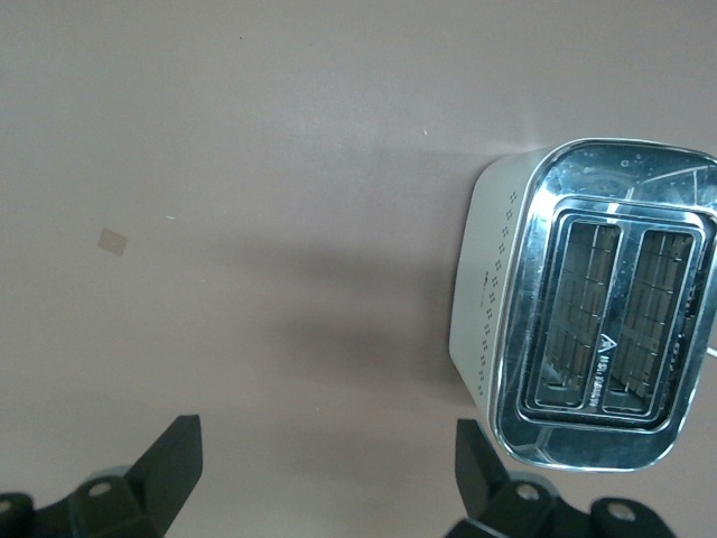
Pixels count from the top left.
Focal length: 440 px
### How should I move, left or right, to get my gripper in line with the toaster at <584, 314>?
Right

### How far ahead of the fingertips, along the gripper's axis, is the toaster at <584, 314>? Measure in cm.
16.7 cm

